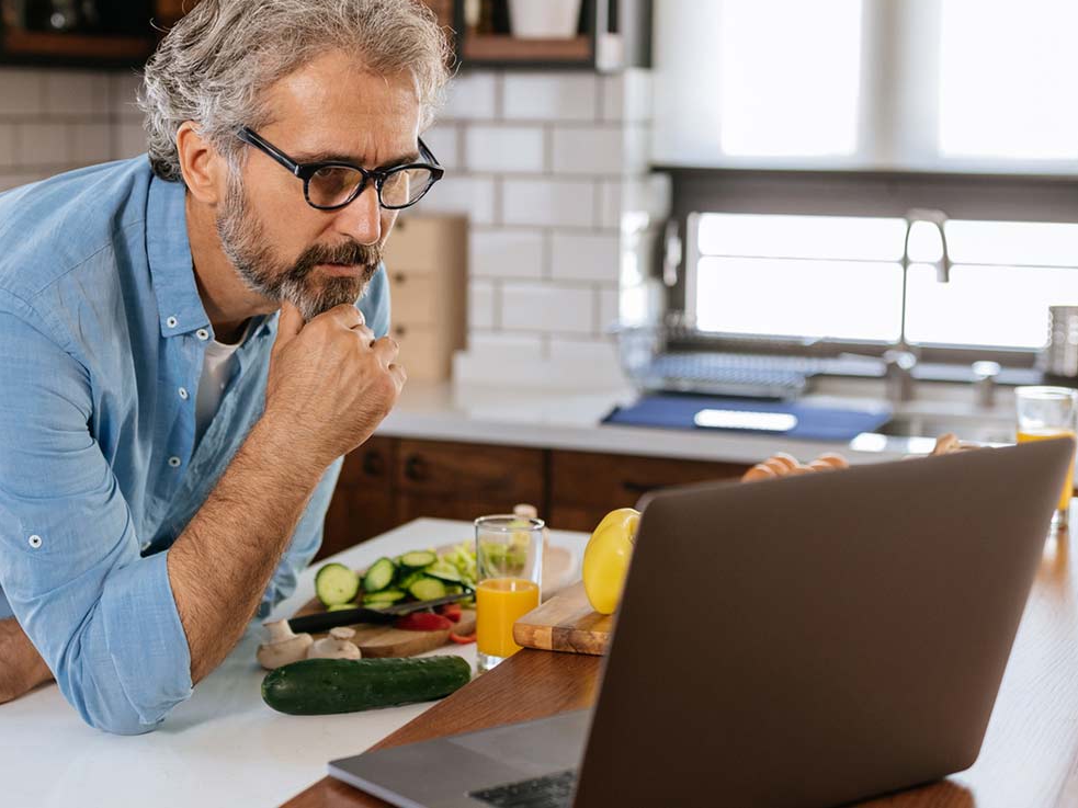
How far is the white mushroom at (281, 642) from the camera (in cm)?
160.3
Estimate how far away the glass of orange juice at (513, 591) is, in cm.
157.1
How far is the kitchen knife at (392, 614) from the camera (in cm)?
173.4
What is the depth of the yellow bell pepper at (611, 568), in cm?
145.6
